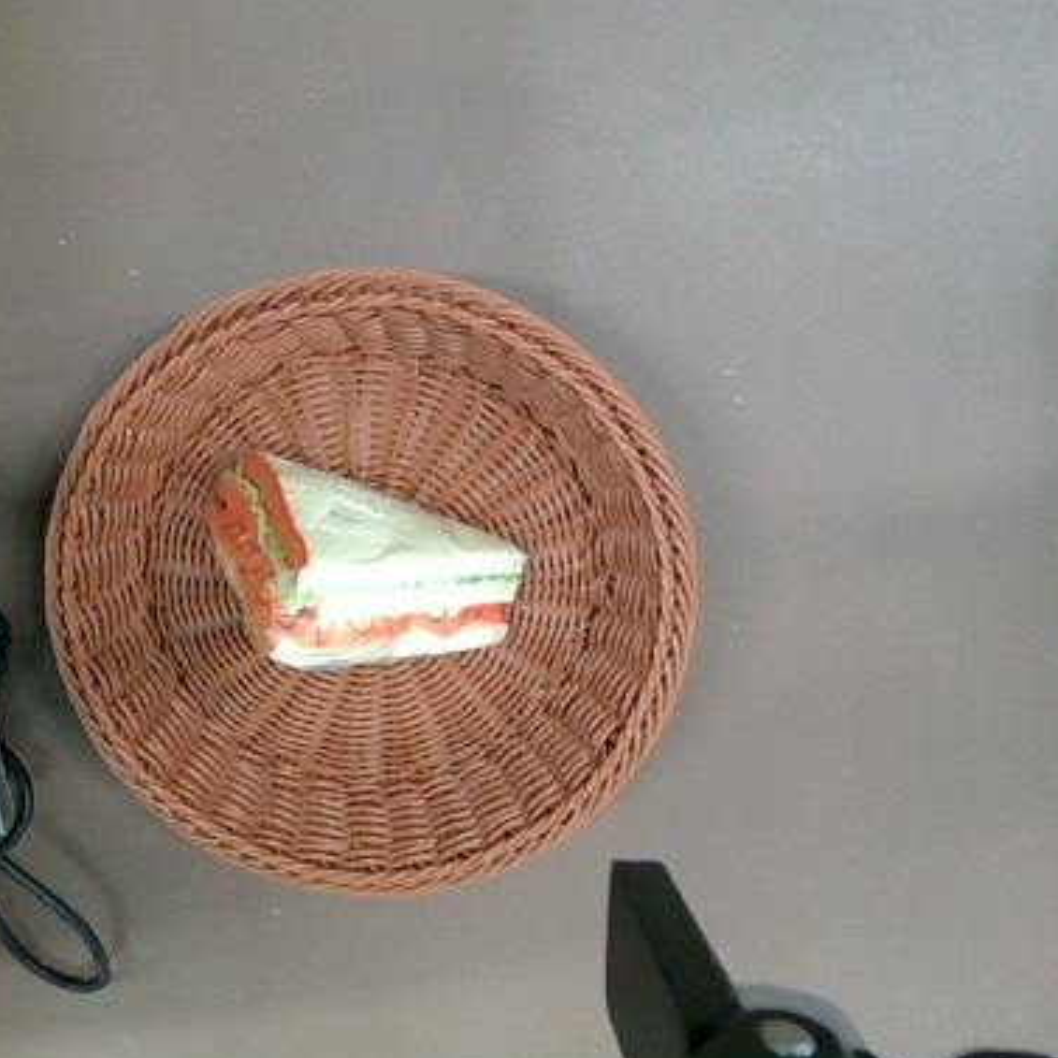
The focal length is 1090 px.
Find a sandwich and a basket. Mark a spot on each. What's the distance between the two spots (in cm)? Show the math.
Sandwich: at (349, 576), depth ≈ 41.8 cm
Basket: at (422, 773), depth ≈ 54.8 cm
Gap in the image plane ≈ 11.0 cm
Depth gap = 54.8 − 41.8 = 13.0 cm
Distance = √(gap in the image plane² + depth gap²) = √(11.0² + 13.0²) = 17.0 cm
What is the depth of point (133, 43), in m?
0.487
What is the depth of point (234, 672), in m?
0.541
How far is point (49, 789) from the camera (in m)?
0.576
